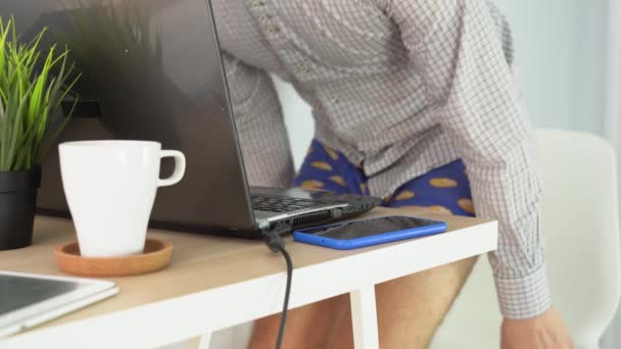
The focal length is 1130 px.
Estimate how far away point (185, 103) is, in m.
1.028
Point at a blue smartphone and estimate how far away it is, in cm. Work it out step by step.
Location: (369, 232)
Opposite edges: (293, 238), (444, 226)
Apparent span = √((444 − 293)² + (238 − 226)²) = 151 px
True span ≈ 14.5 cm
Distance from the camera = focal length × true span ÷ apparent span = 1130 × 14.5 ÷ 151 = 108.5 cm
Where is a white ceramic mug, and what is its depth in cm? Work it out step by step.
Location: (113, 192)
Opposite edges: (93, 256), (130, 141)
Apparent span = √((130 − 93)² + (256 − 141)²) = 121 px
True span ≈ 10.2 cm
Distance from the camera = focal length × true span ÷ apparent span = 1130 × 10.2 ÷ 121 = 95.3 cm
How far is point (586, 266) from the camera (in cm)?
177.1
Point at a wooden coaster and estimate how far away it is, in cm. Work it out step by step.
Location: (114, 264)
Opposite edges: (56, 262), (171, 257)
Apparent span = √((171 − 56)² + (262 − 257)²) = 115 px
True span ≈ 9.7 cm
Distance from the camera = focal length × true span ÷ apparent span = 1130 × 9.7 ÷ 115 = 95.3 cm
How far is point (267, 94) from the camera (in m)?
1.810
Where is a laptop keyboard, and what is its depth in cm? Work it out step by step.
Location: (282, 203)
Opposite edges: (252, 203), (323, 204)
Apparent span = √((323 − 252)² + (204 − 203)²) = 71 px
True span ≈ 7.6 cm
Distance from the camera = focal length × true span ÷ apparent span = 1130 × 7.6 ÷ 71 = 121.0 cm
